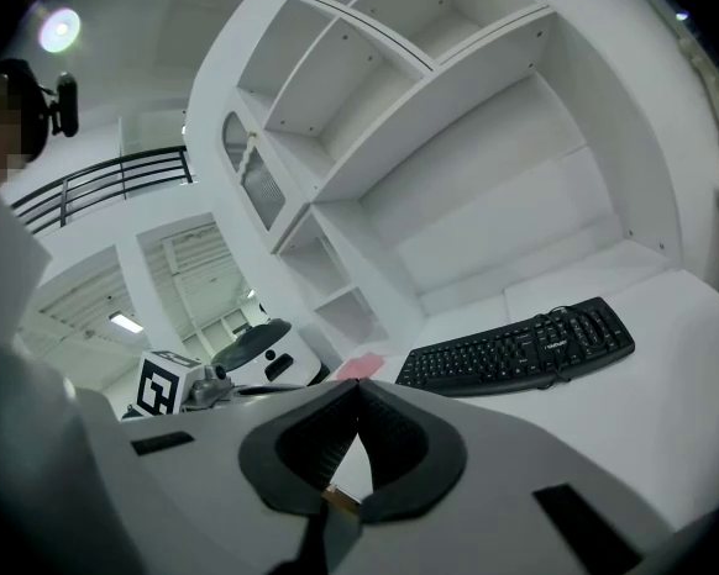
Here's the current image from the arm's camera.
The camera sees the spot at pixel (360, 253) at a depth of 540 mm.
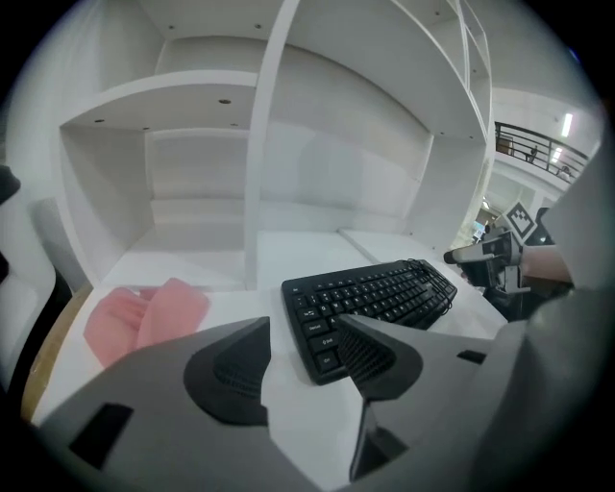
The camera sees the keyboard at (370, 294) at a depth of 218 mm.
